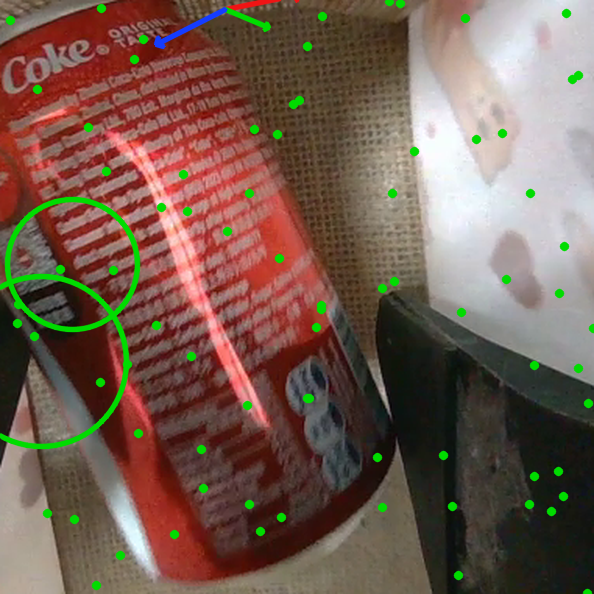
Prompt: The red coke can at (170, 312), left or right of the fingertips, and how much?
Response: From here, 0.7cm left.

